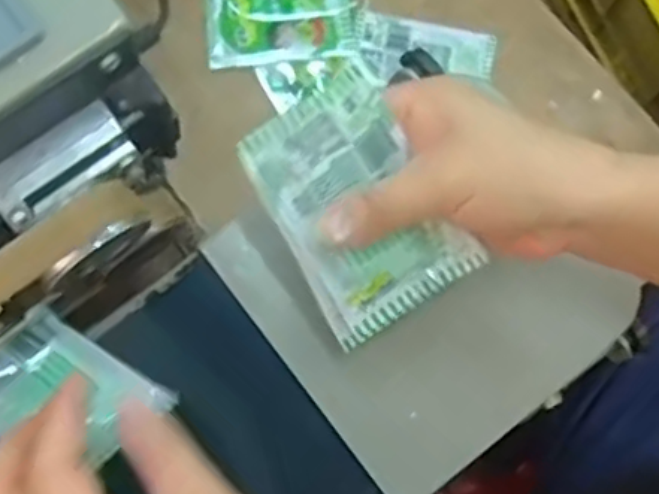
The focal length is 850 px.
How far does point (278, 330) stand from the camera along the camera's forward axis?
0.386 m

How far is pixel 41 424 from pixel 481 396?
20.6 centimetres

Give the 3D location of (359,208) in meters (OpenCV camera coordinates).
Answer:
(0.012, -0.015, 0.333)

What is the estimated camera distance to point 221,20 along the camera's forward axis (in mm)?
594

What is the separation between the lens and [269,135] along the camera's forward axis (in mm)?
334

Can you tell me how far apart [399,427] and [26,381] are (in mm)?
164

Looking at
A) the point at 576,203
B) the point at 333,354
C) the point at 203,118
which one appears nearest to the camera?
the point at 576,203

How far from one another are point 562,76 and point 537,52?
0.080 feet

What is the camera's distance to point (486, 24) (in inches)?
24.02

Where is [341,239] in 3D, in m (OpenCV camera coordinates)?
(0.005, -0.003, 0.335)

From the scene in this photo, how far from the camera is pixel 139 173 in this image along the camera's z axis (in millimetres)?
322

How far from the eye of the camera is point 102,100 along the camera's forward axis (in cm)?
31.8

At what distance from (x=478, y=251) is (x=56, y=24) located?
0.187 meters

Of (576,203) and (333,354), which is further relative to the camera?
(333,354)

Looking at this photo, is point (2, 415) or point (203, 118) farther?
point (203, 118)

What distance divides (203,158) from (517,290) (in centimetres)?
25.6

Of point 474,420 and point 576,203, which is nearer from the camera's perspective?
point 576,203

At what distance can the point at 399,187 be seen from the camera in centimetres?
33.0

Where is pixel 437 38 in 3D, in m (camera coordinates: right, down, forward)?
(0.075, -0.146, 0.599)

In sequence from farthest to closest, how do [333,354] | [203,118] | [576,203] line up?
[203,118] → [333,354] → [576,203]

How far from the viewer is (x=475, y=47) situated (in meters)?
0.603

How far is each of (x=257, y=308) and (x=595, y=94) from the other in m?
0.334

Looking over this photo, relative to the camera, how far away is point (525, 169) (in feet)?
1.050
